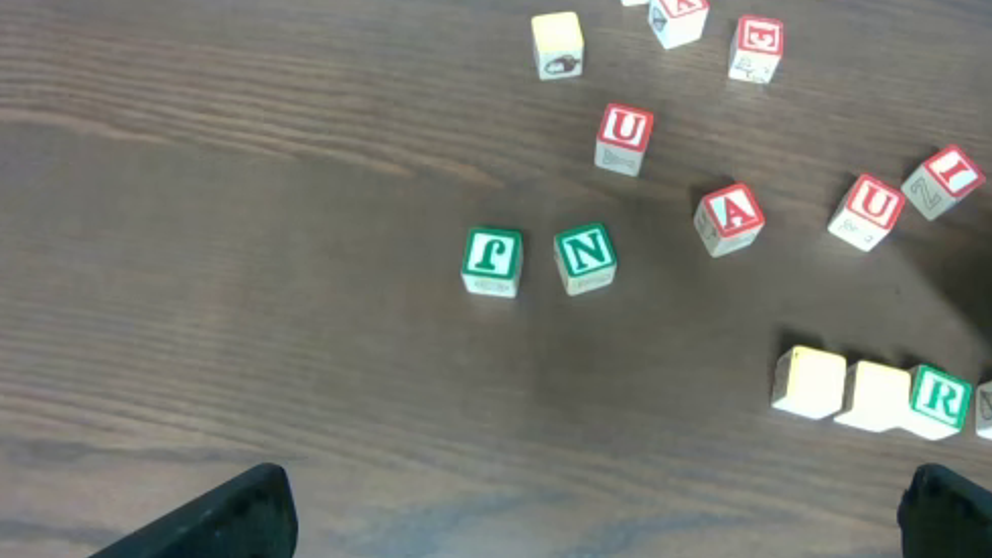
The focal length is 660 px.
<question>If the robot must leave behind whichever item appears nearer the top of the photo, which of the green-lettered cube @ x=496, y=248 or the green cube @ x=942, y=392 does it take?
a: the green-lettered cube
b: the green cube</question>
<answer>b: the green cube</answer>
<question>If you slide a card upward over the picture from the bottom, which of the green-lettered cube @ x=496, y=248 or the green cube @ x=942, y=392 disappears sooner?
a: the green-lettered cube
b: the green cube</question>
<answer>b: the green cube</answer>
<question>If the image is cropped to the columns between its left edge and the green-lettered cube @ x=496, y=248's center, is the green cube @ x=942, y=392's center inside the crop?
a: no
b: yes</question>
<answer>a: no</answer>
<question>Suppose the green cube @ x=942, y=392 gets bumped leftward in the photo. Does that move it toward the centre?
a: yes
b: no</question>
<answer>a: yes</answer>
